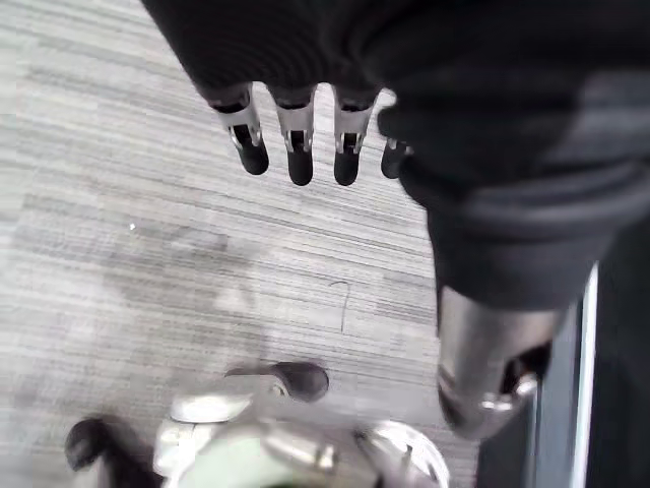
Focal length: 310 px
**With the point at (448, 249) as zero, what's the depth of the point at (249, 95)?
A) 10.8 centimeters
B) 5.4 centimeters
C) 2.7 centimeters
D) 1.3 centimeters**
B) 5.4 centimeters

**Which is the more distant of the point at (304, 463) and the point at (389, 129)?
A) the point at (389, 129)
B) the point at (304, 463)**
B) the point at (304, 463)

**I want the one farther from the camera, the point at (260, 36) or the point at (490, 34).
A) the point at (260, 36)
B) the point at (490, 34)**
A) the point at (260, 36)

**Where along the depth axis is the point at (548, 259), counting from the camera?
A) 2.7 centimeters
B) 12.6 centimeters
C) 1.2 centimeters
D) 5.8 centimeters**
D) 5.8 centimeters

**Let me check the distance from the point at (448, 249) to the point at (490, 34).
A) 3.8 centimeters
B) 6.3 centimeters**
A) 3.8 centimeters

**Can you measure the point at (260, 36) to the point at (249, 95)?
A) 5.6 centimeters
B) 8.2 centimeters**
A) 5.6 centimeters

